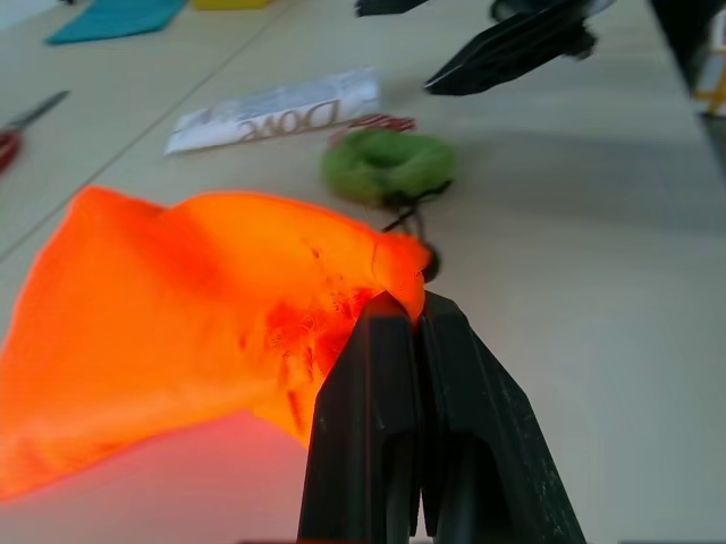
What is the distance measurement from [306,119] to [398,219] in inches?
4.86

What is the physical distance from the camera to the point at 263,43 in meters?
0.466

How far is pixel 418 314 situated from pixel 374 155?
0.199m

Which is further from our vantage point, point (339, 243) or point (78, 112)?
point (78, 112)

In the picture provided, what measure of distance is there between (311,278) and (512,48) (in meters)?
0.158

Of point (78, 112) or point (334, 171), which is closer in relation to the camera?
point (334, 171)

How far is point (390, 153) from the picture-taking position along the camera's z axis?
263 millimetres

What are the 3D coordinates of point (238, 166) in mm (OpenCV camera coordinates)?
(-83, -74, 305)

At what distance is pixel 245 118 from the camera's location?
0.316 m

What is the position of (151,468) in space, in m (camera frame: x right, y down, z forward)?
(-0.075, 0.070, 0.159)

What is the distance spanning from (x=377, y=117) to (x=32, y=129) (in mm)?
298

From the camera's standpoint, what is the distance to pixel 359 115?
31.9 centimetres

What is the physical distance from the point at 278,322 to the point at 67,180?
284 millimetres

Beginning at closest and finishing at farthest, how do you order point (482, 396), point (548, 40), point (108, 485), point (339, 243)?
point (482, 396) → point (339, 243) → point (108, 485) → point (548, 40)

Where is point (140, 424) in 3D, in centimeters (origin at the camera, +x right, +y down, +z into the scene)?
(-7.6, 5.2, 15.3)

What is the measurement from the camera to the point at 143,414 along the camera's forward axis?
0.495 feet

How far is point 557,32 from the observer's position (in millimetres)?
202

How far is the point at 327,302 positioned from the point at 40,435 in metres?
0.128

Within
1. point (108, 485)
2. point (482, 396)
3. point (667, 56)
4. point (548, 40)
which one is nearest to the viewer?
point (482, 396)

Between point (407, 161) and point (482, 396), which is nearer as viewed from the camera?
point (482, 396)

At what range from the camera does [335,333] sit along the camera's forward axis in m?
0.104

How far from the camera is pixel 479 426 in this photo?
0.197ft

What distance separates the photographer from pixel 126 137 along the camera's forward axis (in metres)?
0.351
